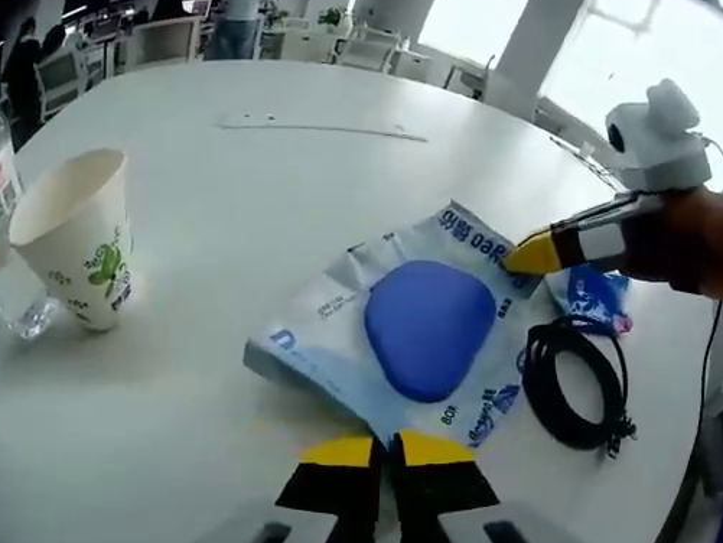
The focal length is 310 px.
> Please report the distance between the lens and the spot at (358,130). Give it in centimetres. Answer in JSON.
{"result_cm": 38.0}
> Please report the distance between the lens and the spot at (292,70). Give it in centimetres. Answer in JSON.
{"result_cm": 62.8}
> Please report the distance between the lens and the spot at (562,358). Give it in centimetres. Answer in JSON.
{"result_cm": 18.9}
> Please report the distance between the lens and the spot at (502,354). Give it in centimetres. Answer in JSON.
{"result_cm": 17.5}
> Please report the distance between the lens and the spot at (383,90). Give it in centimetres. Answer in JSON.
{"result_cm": 63.7}
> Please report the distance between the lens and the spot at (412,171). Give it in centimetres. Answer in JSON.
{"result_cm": 32.9}
